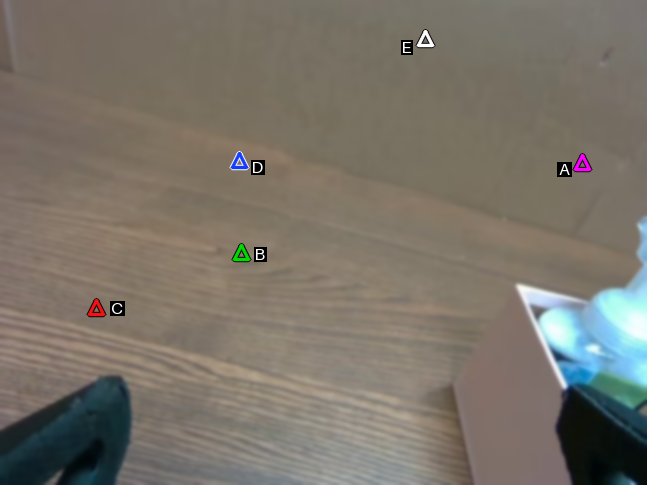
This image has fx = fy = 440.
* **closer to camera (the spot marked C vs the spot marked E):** The spot marked C.
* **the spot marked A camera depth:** 22.7 inches.
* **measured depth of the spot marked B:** 15.9 inches.
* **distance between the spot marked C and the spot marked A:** 23.5 inches.
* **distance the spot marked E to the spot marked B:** 13.3 inches.
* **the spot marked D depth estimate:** 21.9 inches.
